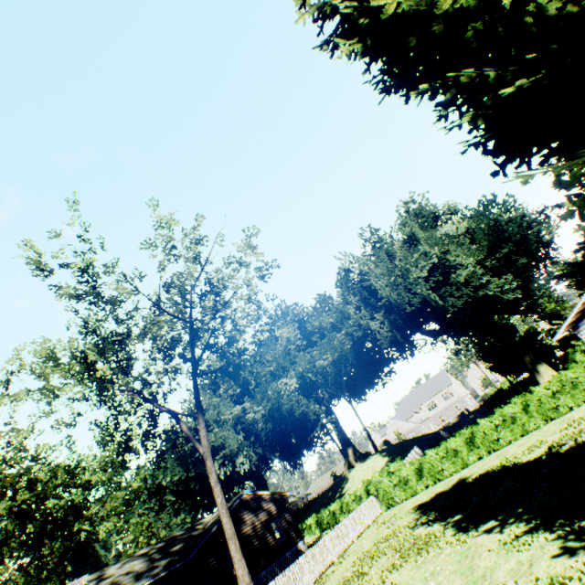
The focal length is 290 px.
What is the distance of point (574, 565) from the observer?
19.5ft

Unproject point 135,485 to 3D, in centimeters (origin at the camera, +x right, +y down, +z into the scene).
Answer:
(-2062, 2543, 3847)

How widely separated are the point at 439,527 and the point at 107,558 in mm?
102981

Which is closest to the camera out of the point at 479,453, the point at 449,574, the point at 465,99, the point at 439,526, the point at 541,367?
the point at 465,99

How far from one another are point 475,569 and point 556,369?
43.7m

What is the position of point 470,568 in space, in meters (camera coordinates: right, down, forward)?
(4.98, 7.71, 8.19)

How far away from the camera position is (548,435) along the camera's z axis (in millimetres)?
15617

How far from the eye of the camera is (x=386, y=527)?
18.2m

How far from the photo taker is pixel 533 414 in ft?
61.2

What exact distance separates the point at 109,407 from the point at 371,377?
129 ft

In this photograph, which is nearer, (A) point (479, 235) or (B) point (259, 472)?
(A) point (479, 235)

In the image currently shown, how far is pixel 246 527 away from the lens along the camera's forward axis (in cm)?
2484

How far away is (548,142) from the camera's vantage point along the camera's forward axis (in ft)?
21.7

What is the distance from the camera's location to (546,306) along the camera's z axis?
139 ft

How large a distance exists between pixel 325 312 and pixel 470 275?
1313 inches

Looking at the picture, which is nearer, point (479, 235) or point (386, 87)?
point (386, 87)

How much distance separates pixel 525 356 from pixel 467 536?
2729 cm

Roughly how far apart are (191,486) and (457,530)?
32.0 meters

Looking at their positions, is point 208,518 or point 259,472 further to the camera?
point 259,472

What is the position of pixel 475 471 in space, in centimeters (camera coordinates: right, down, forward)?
(1122, 1094, 1791)

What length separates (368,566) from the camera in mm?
13234

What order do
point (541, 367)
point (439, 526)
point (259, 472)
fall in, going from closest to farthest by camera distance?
point (439, 526) → point (541, 367) → point (259, 472)

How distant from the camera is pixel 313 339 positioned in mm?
55594
